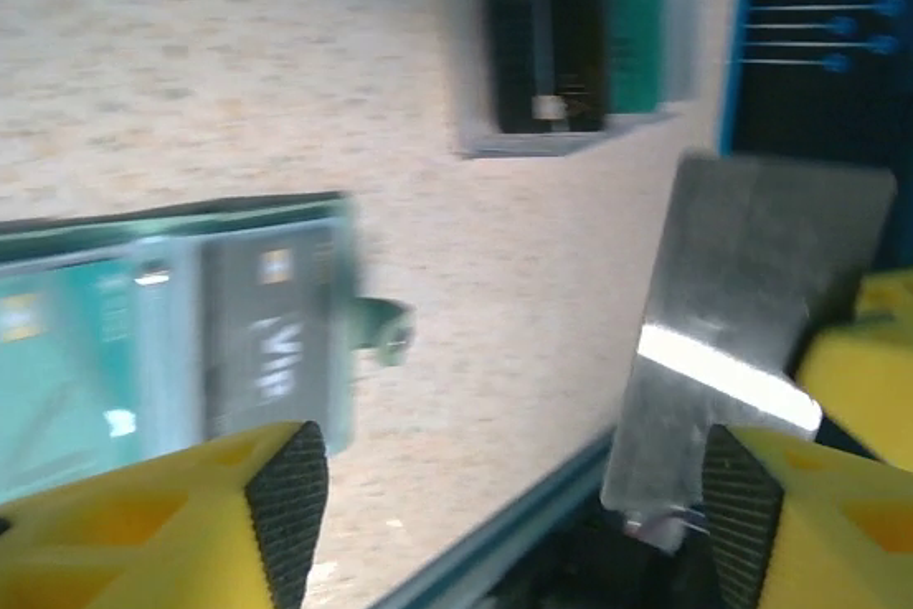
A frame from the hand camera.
Operator: Scanning the photo from the right edge inward, does the teal credit card at pixel 55,344 show up earlier than the dark VIP card at pixel 264,324?
Robot: No.
Operator: Counting pixel columns from the left edge, does the dark VIP card at pixel 264,324 sit in a higher-numbered column than the teal credit card at pixel 55,344?
Robot: Yes.
